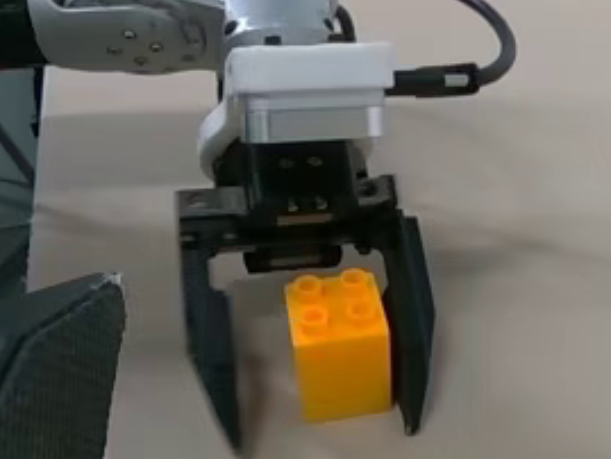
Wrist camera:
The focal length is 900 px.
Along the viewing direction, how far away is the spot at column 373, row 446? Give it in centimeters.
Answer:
28.6 cm.
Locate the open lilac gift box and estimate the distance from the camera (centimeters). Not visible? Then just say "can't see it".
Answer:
can't see it
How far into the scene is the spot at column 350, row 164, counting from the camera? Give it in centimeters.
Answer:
29.7 cm.
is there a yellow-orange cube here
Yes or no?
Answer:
Yes.
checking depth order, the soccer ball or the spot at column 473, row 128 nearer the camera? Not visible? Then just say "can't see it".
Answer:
can't see it
